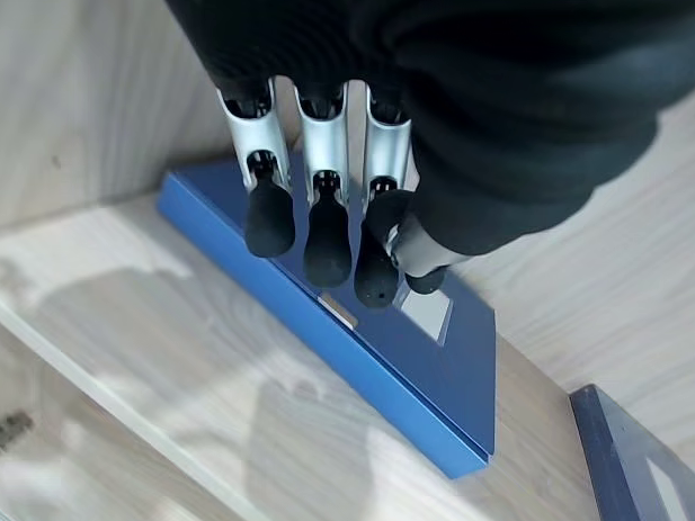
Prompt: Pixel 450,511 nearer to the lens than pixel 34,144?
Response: No.

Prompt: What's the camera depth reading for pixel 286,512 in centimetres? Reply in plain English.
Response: It's 17.0cm away.

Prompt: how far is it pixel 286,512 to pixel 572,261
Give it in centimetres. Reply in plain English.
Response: roughly 38.1cm

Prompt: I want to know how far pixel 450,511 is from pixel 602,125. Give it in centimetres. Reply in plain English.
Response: The distance is about 25.8cm.

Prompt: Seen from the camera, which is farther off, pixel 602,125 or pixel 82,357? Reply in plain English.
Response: Probably pixel 82,357.

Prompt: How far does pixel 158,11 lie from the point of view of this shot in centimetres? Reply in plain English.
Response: I'd say 18.5cm.

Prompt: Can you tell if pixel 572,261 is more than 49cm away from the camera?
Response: No.

